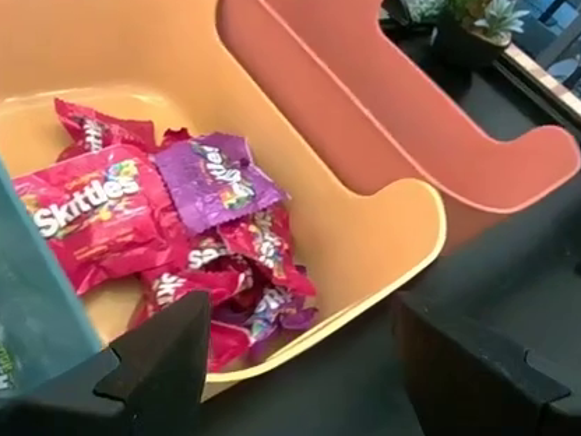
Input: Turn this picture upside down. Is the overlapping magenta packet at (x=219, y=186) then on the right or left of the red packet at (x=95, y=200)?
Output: left
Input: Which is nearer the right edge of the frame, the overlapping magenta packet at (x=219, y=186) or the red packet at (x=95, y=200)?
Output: the overlapping magenta packet
